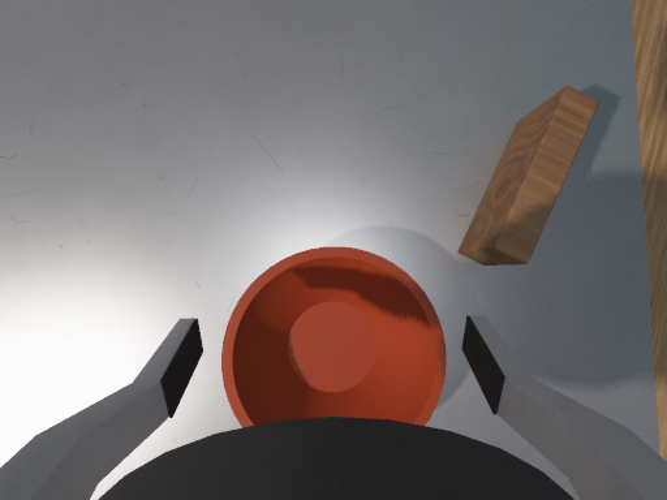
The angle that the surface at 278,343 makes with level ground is 47 deg.
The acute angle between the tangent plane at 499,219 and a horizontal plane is 89 deg.
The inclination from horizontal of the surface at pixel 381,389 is 49 deg.
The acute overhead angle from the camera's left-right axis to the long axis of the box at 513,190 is 64 deg.
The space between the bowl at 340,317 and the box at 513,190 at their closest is 0.03 metres.
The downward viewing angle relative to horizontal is 86 deg.
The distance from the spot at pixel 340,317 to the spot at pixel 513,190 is 0.10 metres.
